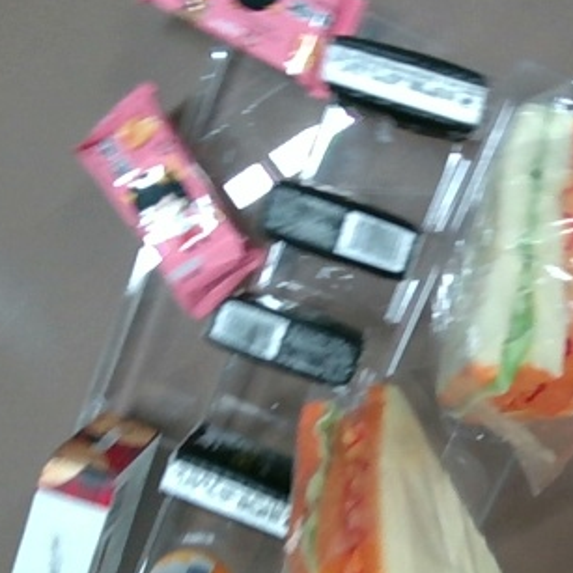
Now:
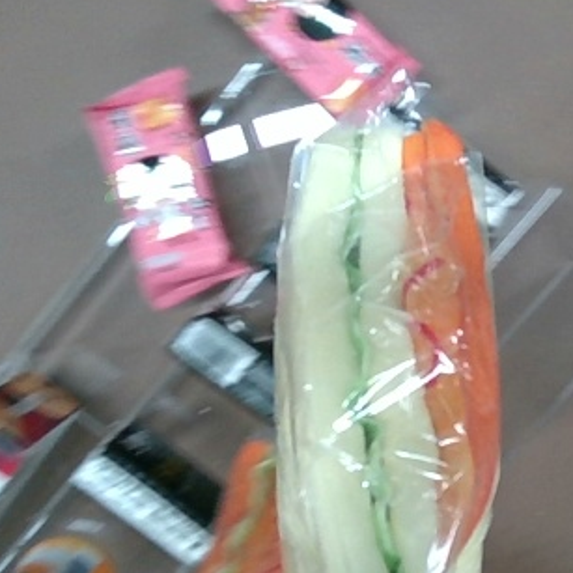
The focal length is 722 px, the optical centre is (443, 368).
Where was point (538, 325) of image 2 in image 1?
hidden
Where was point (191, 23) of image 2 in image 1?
[149, 41]
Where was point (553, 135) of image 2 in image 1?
[526, 29]
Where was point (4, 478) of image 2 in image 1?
[105, 510]
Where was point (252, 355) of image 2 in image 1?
[284, 323]
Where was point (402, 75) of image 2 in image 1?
[353, 16]
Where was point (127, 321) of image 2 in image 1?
[180, 342]
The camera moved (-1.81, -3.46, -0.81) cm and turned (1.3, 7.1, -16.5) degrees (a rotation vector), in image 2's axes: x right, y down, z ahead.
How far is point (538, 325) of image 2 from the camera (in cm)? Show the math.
Same point in image 1: hidden, so can't triangulate
Depth by eye ~ 49.9 cm
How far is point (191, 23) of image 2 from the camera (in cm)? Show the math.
Same point in image 1: (149, 41)
Lens distortion: small
Without the rotation = (149, 41) rotated by (-1.3, -7.1, 16.5) degrees = (154, -41)
Shift in y = -41 - 23 = -64 px
Pixels from centre = -41 - 368 = -409 px
Depth = (focal length * move down - pixels from centre * move ahead) / shift = (722 * (-3.46) - (-409) * (-0.81)) / (-64) = (-2498.12 - 331.29) / (-64) = -2829.41 / (-64) = 44.2 cm
